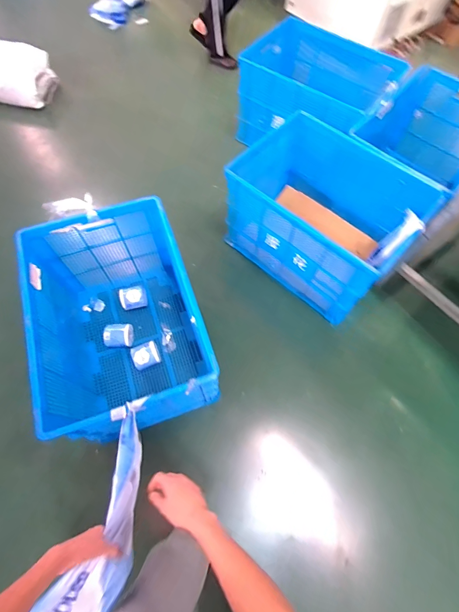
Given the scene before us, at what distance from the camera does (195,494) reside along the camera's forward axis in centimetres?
59.4

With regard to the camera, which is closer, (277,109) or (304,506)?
(304,506)

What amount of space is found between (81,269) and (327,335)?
1.23m

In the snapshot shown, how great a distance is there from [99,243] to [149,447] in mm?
1016

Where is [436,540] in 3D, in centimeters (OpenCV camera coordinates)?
(98.9, 112.1, 150.5)

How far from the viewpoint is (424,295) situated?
1.43m

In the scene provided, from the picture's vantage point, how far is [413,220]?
124.3 centimetres

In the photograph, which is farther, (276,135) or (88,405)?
(276,135)

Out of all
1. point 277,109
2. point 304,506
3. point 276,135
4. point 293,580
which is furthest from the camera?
point 277,109

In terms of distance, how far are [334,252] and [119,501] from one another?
1.10m

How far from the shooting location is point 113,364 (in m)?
1.43

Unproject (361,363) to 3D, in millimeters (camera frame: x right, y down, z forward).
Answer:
(641, 279, 1529)

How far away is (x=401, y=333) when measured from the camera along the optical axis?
1513 mm

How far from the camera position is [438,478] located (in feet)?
4.94

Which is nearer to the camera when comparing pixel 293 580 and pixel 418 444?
pixel 293 580

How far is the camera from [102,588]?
0.58 meters

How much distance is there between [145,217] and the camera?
1380 millimetres

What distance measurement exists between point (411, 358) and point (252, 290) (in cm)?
82.1

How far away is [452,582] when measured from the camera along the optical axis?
4.692 ft

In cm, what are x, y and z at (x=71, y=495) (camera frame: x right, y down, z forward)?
(-62.8, 74.9, 124.6)

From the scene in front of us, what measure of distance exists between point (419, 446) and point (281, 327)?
2.866ft

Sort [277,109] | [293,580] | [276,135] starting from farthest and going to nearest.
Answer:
1. [277,109]
2. [276,135]
3. [293,580]

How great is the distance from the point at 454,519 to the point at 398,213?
149.8cm
